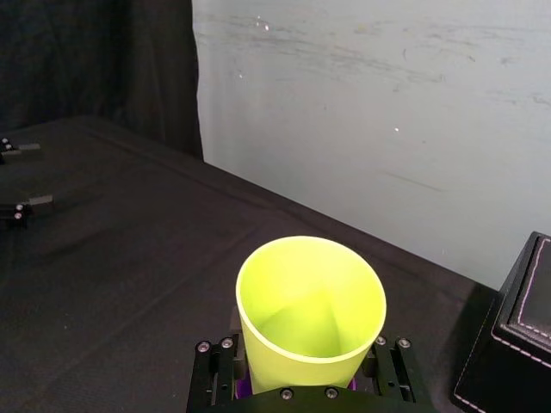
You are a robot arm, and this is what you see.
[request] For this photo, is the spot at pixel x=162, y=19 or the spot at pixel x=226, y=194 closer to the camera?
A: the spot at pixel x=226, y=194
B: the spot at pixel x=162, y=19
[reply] A
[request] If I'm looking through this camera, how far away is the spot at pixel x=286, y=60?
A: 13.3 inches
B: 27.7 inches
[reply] B
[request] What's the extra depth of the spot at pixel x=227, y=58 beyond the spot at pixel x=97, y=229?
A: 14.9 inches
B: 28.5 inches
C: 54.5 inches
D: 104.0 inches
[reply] A
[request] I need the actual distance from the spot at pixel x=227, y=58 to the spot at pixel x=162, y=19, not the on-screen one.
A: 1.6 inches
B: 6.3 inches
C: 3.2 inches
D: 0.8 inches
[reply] B
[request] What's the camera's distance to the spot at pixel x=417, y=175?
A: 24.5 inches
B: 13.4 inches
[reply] A
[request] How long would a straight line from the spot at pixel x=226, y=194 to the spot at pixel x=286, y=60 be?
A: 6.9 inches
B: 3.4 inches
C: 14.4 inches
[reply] C
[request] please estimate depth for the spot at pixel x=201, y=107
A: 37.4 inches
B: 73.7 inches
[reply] A
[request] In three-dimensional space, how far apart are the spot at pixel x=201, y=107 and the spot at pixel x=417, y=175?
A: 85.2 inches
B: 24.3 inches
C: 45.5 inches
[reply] B
